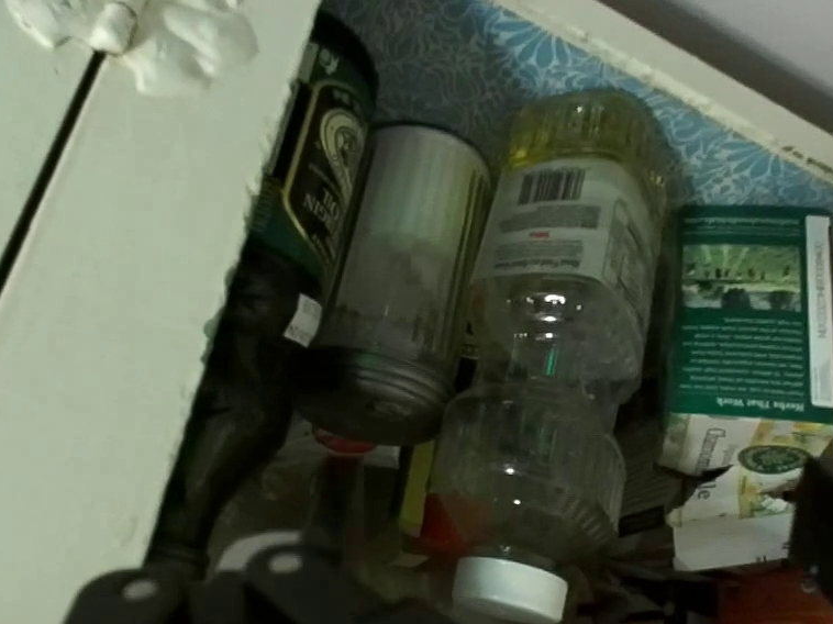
**Question:** Compared with the dark bottle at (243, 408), is the white cap at (507, 589) down or up in the picture? Answer in JSON.
**Answer:** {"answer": "down"}

**Question:** Moving the dark bottle toward the white cap at (507, 589): is that a move to the left or to the right in this view? Answer in JSON.
**Answer:** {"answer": "right"}

